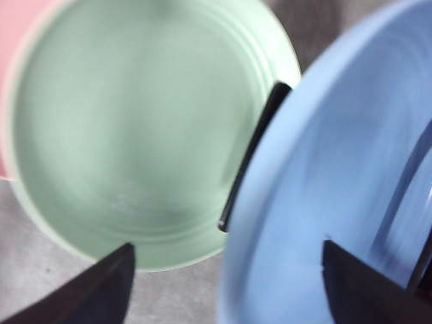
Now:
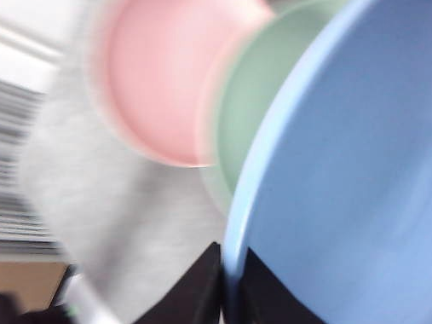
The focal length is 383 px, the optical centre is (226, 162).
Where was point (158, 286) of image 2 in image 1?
hidden
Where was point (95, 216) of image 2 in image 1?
out of view
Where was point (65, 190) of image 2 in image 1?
out of view
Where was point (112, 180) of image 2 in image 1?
out of view
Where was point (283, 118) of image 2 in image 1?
moved
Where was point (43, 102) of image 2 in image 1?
out of view
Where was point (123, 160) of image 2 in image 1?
out of view
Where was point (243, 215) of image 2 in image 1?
moved
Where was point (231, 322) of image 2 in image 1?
on the gripper
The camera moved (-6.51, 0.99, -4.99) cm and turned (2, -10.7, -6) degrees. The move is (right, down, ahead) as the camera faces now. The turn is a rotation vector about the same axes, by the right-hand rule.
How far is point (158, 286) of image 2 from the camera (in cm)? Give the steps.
Match in image 1: hidden, so can't triangulate
Estimated depth ≈ 51.1 cm
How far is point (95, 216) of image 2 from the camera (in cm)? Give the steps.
Match in image 1: out of view, so can't triangulate
Estimated depth ≈ 61.9 cm
